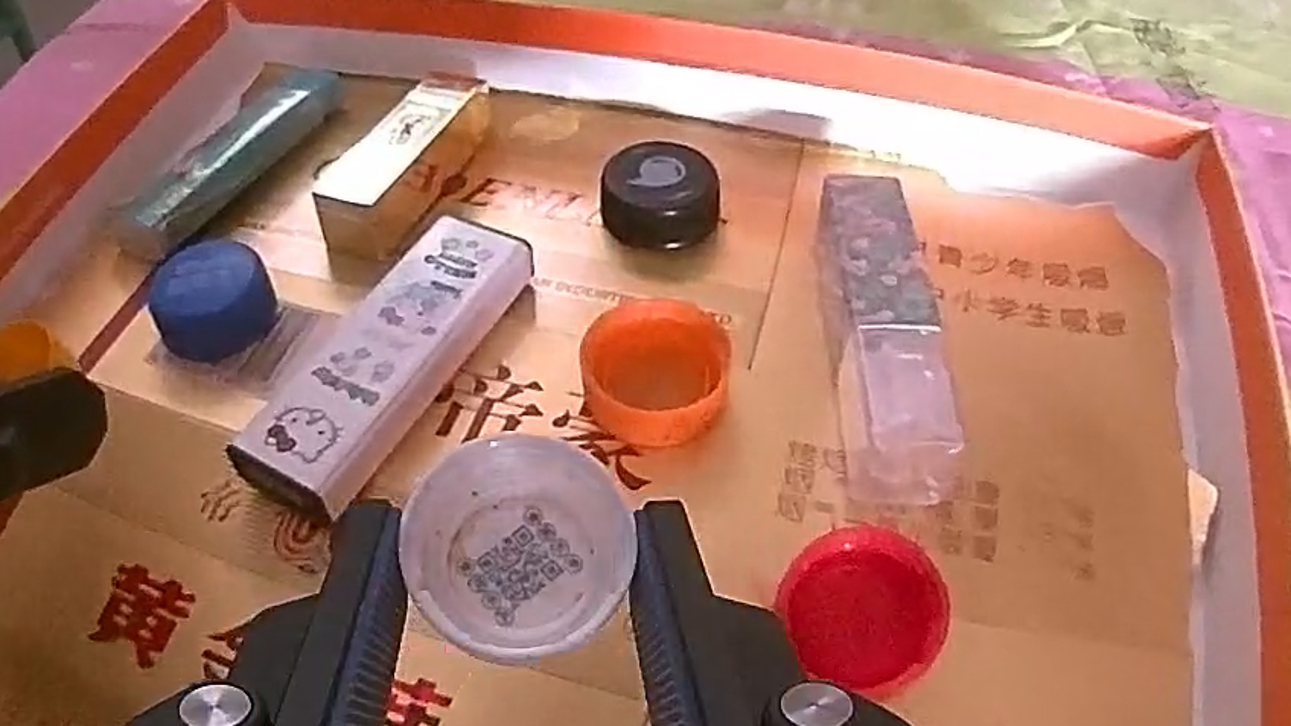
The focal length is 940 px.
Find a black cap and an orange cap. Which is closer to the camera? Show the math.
Black cap: pixel (656, 186), depth ~ 22.5 cm
Orange cap: pixel (656, 358), depth ~ 19.0 cm
Comparison: 19.0 < 22.5
Closer: orange cap
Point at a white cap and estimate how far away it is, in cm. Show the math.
Position in the image: (512, 536)
Opposite edges: (436, 629), (599, 465)
Span in the image = sqrt((599 - 436)**2 + (629 - 465)**2) = 231 px
Physical span ~ 3.0 cm
Depth = focal length * physical span / span in the image = 940 * 3.0 / 231 = 12.2 cm
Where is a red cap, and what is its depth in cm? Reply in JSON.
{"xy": [859, 606], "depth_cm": 14.9}
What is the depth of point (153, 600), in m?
0.173
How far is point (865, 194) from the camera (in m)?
0.206
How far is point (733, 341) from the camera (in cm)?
20.2
